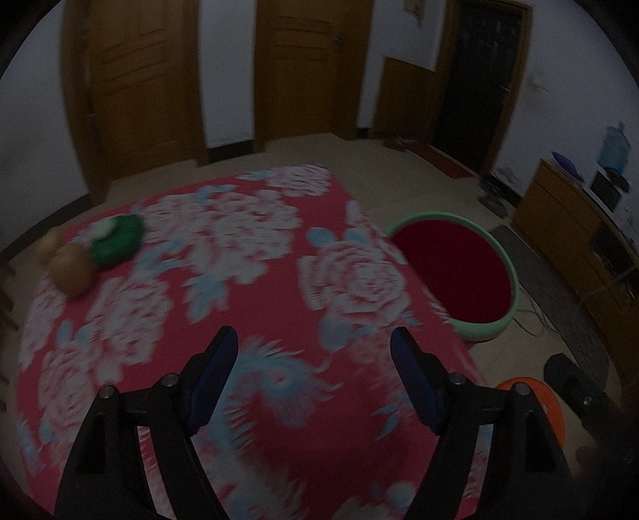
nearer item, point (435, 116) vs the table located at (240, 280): the table located at (240, 280)
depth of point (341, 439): 0.15m
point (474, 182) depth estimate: 1.84m
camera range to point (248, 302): 0.23m
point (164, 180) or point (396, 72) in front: point (164, 180)
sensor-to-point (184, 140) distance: 1.52m
